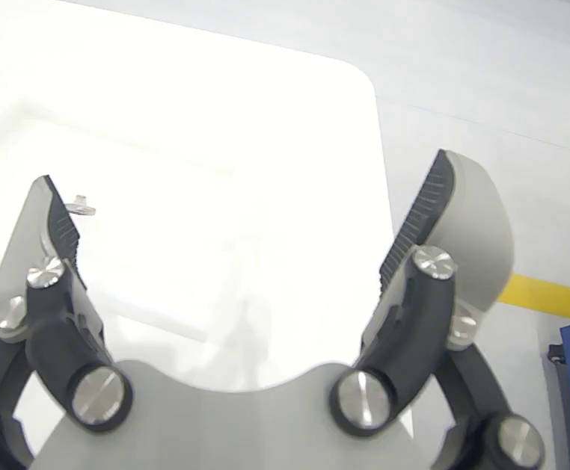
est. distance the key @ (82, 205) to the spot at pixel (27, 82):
17.7 cm.
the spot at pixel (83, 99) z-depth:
33.7 cm.
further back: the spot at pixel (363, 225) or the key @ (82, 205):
The spot at pixel (363, 225).
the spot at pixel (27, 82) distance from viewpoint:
32.6 cm.
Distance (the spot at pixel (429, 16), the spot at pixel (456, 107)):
67.5 cm.
